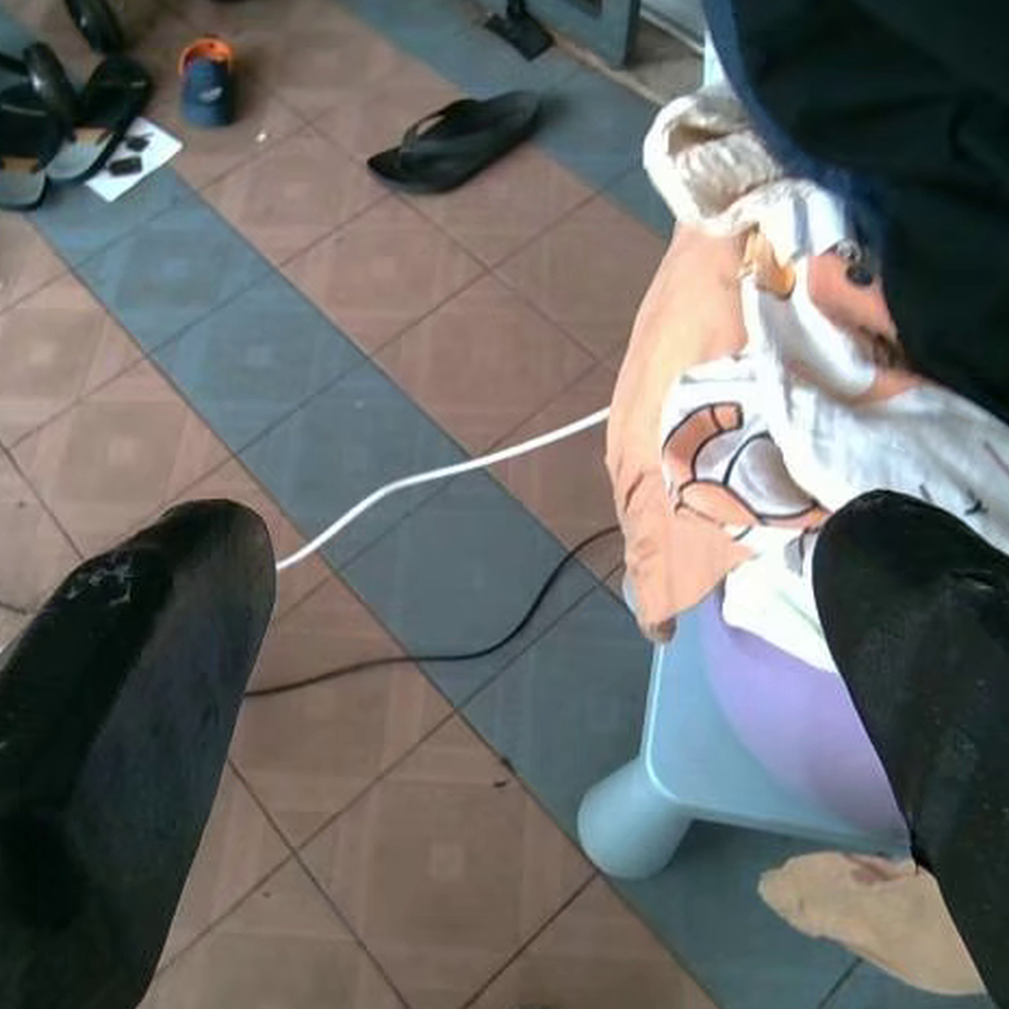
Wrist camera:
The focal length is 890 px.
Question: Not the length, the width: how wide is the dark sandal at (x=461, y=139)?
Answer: around 0.092 metres

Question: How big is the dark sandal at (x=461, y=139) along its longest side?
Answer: around 0.224 metres

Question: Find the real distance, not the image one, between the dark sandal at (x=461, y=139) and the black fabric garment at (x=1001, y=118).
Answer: around 1.002 metres

